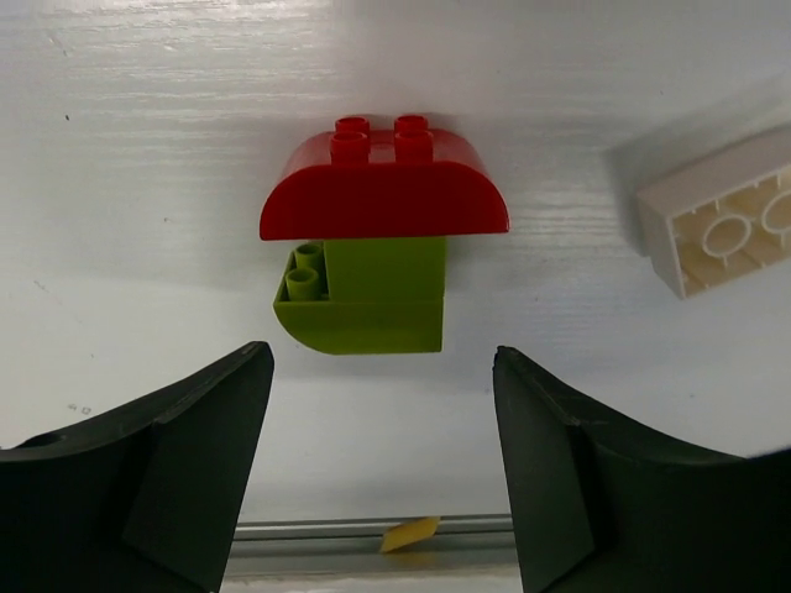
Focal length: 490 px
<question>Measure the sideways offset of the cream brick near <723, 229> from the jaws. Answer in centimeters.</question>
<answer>Probably 9.9 cm to the right.</answer>
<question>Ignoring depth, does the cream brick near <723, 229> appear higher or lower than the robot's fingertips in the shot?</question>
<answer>In the shot, the cream brick near <723, 229> appears higher than the robot's fingertips.</answer>
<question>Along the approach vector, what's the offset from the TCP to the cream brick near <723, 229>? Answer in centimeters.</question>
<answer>I'd say 2.1 cm.</answer>
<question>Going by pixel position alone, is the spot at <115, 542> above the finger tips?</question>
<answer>No.</answer>
